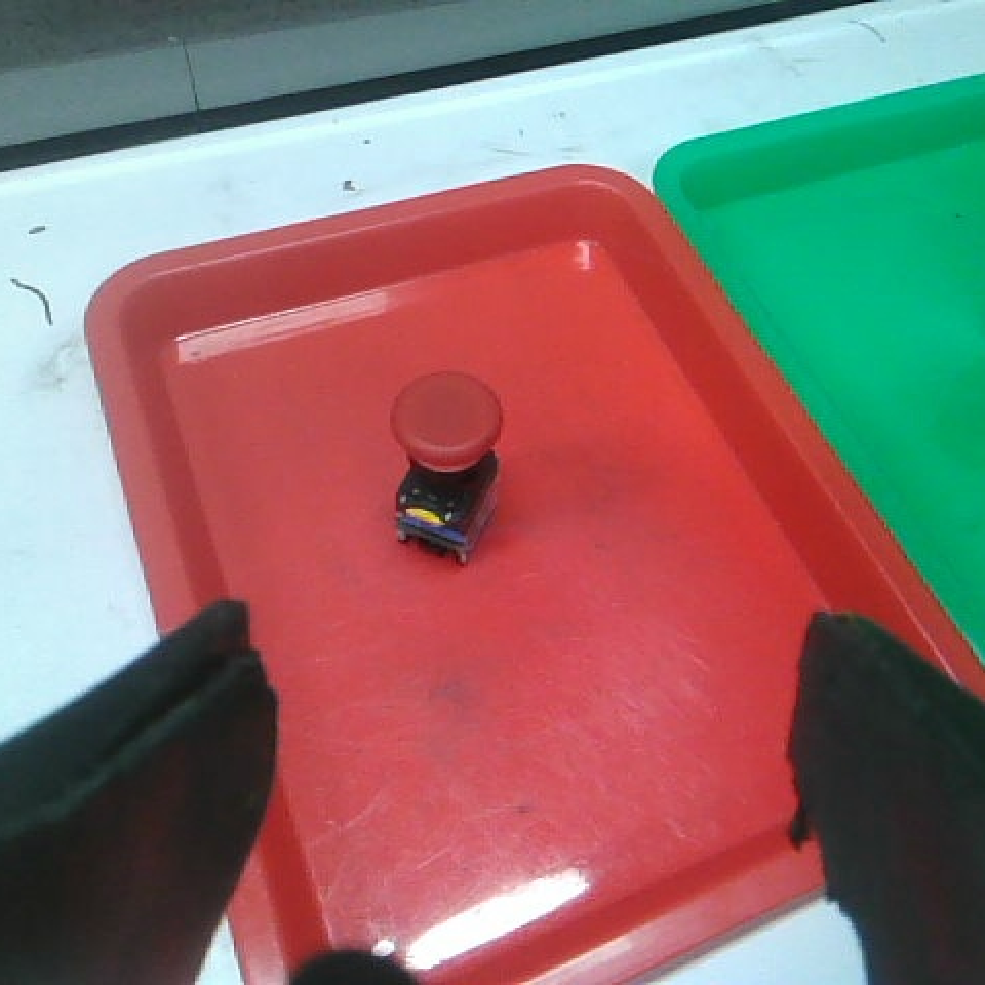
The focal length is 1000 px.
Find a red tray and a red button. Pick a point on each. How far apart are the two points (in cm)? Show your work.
Red tray: at (534, 780), depth ≈ 34.7 cm
Red button: at (448, 411), depth ≈ 34.2 cm
Offset across the image ≈ 13.0 cm
Depth offset = 34.7 - 34.2 = 0.5 cm
Total distance = √(offset across the image² + depth offset²) = √(13.0² + 0.5²) = 13.0 cm
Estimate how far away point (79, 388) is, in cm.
42.9
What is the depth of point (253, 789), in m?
0.10
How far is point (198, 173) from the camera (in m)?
0.51
